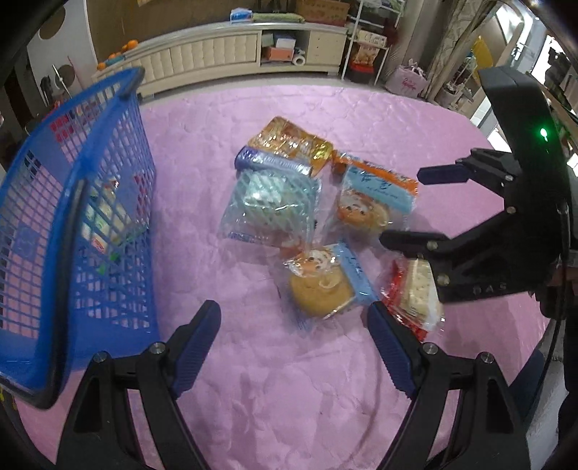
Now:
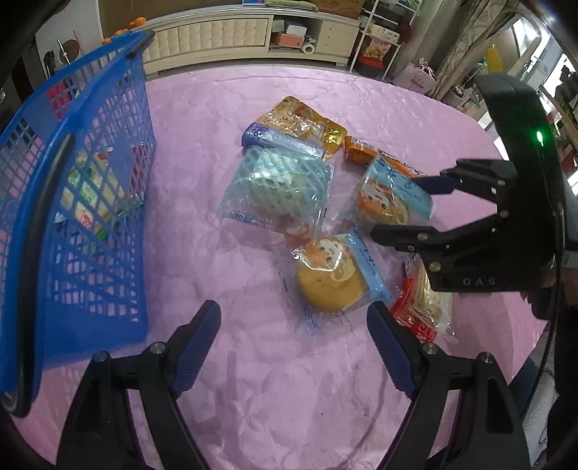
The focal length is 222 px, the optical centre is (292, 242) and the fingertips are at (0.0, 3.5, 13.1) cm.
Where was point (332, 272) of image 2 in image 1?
[320, 279]
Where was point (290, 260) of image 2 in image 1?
[283, 271]
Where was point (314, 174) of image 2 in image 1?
[300, 191]
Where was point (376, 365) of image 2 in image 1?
[371, 365]
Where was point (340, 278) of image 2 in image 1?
[328, 284]
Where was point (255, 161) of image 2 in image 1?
[247, 184]
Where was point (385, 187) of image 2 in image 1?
[362, 194]
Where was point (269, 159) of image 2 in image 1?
[259, 181]
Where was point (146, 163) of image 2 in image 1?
[149, 190]
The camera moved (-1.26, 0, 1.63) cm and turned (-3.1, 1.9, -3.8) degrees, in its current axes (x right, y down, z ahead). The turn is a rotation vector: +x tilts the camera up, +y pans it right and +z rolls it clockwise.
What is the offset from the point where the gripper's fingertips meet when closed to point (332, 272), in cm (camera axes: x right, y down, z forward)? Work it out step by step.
Same point in image 1: (320, 279)
Lens distortion: small
Without the rotation = (320, 279) rotated by (3.1, -1.9, 3.8) degrees = (310, 268)
Disparity in x = 310 − 332 = -22 px
Pixels from centre = 310 − 292 = 18 px
Depth = (focal length × move right − pixels from centre × move ahead) ÷ disparity = (222 × (-1.26) − 18 × 1.63) ÷ (-22) = (-279.72 − 29.34) ÷ (-22) = -309.06 ÷ (-22) = 14.0 cm
Right of the camera = (x − centre x) × depth ÷ focal length = (332 − 292) × 14.0 ÷ 222 = 2.5 cm
Down from the camera = (y − centre y) × depth ÷ focal length = (272 − 242) × 14.0 ÷ 222 = 1.9 cm
From the fingertips = (right, down, depth) − fingertips = (2.5, 1.9, 14.0) − (0.0, 3.5, 13.1) = (2.5, -1.6, 0.9) cm
Would the fingertips close on that exact spot? maybe
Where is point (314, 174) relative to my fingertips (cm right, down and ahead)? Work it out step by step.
Same point in image 1: (300, 191)
Lens distortion: small
Without the rotation = (300, 191) rotated by (3.1, -1.9, 3.8) degrees = (297, 179)
Disparity in x = 297 − 314 = -17 px
Pixels from centre = 297 − 292 = 5 px
Depth = (focal length × move right − pixels from centre × move ahead) ÷ disparity = (222 × (-1.26) − 5 × 1.63) ÷ (-17) = (-279.72 − 8.15) ÷ (-17) = -287.87 ÷ (-17) = 16.9 cm
Right of the camera ≈ 1.7 cm
Down from the camera ≈ -5.4 cm
From the fingertips = (right, down, depth) − fingertips = (1.7, -5.4, 16.9) − (0.0, 3.5, 13.1) = (1.7, -8.9, 3.8) cm
Would the fingertips close on that exact spot? no
